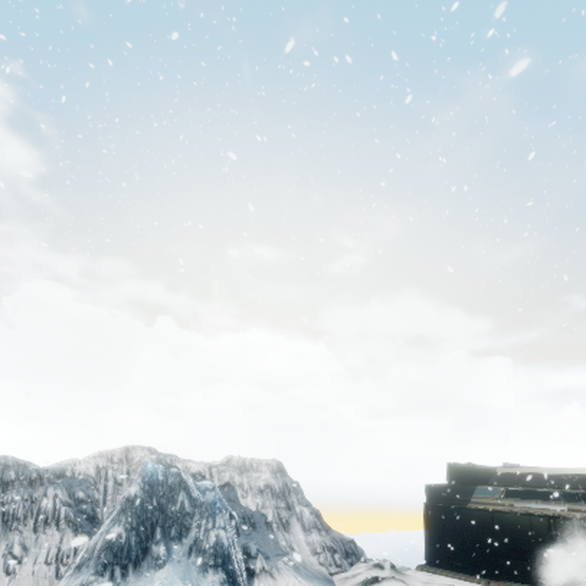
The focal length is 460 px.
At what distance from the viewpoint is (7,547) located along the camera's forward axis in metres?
15.8

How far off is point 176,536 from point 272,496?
5.83 metres

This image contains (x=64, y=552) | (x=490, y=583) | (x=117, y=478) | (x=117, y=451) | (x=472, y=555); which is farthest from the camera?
(x=117, y=451)

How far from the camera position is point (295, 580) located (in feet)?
55.6

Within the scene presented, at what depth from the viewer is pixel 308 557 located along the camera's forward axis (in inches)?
767

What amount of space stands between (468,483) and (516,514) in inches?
167

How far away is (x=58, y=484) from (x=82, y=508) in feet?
5.45

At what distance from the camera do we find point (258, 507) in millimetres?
21140

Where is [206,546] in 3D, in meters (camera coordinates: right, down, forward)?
(-3.37, 10.02, 16.78)

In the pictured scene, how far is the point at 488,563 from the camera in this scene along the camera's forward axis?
18.5m

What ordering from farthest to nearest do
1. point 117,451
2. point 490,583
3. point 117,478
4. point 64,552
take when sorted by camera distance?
point 117,451 > point 117,478 > point 490,583 > point 64,552

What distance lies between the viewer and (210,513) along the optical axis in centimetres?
1833

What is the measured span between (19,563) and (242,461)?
35.6ft

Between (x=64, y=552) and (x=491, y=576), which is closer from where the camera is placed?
(x=64, y=552)

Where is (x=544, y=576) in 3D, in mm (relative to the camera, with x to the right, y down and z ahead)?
(9586, 11035, 16781)

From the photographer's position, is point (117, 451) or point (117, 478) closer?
point (117, 478)

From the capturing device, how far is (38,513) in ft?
57.3

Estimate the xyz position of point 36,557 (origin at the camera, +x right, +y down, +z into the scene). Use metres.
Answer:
(-9.58, 10.07, 15.94)

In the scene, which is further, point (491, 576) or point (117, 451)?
point (117, 451)

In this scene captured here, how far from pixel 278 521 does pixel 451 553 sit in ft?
26.1

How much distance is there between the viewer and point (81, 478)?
20273 millimetres

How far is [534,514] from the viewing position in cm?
1773

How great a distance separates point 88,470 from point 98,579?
24.7ft
